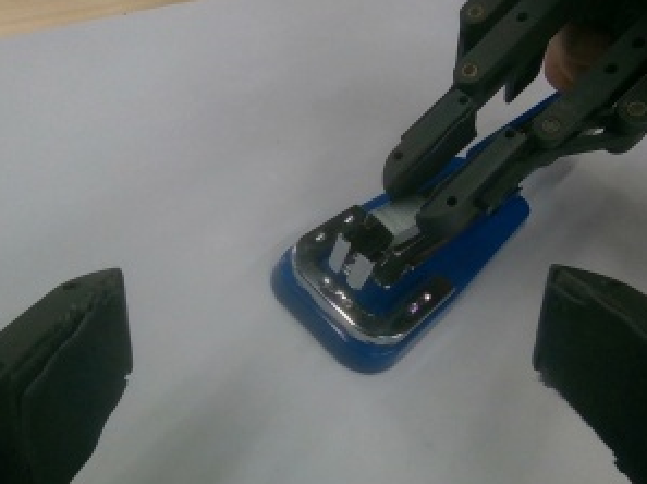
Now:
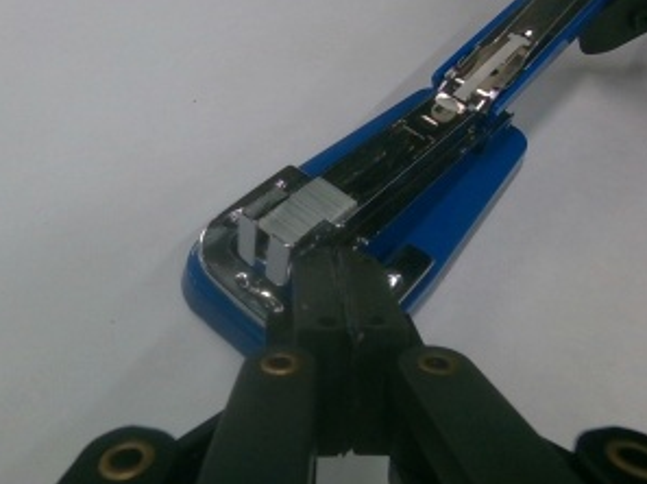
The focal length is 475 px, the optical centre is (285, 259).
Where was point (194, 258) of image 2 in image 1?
[287, 263]
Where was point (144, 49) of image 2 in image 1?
[236, 92]
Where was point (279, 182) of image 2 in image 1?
[350, 216]
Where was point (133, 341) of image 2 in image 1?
[237, 317]
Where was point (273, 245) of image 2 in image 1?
[359, 257]
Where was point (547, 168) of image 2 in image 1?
[543, 231]
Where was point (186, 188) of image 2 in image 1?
[271, 210]
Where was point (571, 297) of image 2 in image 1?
hidden
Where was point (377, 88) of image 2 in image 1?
hidden
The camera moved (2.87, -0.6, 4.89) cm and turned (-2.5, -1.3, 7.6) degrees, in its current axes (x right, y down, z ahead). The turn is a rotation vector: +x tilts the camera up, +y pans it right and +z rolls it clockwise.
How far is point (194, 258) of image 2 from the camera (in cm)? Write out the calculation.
Same point in image 1: (287, 263)
Lens distortion: small
Without the rotation = (287, 263) rotated by (2.5, 1.3, -7.6) degrees = (297, 241)
Parallax in x = 297 - 194 = 103 px
Pixels from centre = 297 - 285 = 12 px
Depth = (focal length * move right - pixels from centre * move ahead) / parallax = (475 * 2.87 - 12 * 4.89) / 103 = (1363.25 - 58.68) / 103 = 1304.57 / 103 = 12.7 cm
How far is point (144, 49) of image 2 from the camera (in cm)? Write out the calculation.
Same point in image 1: (236, 92)
Lens distortion: small
Without the rotation = (236, 92) rotated by (2.5, 1.3, -7.6) degrees = (223, 76)
Parallax in x = 223 - 144 = 79 px
Pixels from centre = 223 - 285 = -62 px
Depth = (focal length * move right - pixels from centre * move ahead) / parallax = (475 * 2.87 - (-62) * 4.89) / 79 = (1363.25 - (-303.18)) / 79 = 1666.43 / 79 = 21.1 cm
